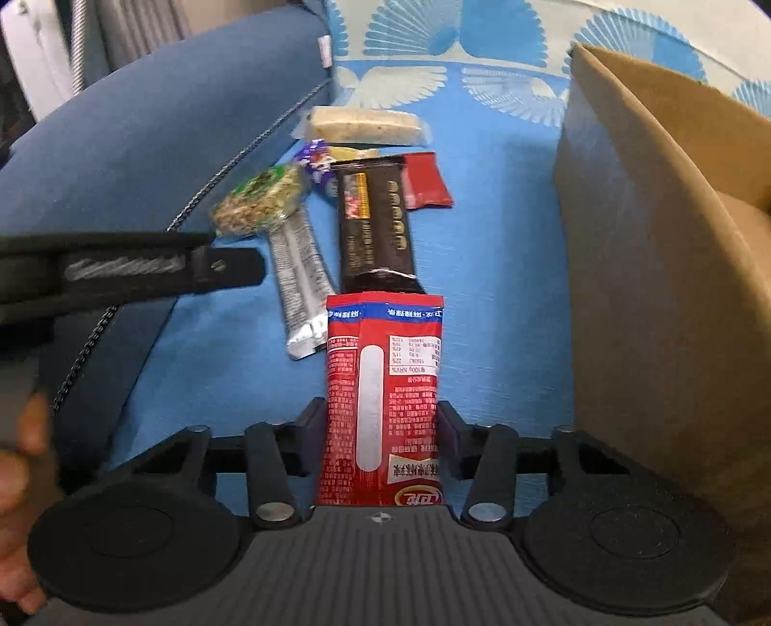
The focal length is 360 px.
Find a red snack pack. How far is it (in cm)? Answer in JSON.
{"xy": [384, 344], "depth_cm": 15.6}
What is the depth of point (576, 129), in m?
0.21
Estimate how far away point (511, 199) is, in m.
0.27
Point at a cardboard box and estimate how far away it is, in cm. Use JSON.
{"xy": [662, 170], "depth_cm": 8.5}
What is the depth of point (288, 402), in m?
0.19
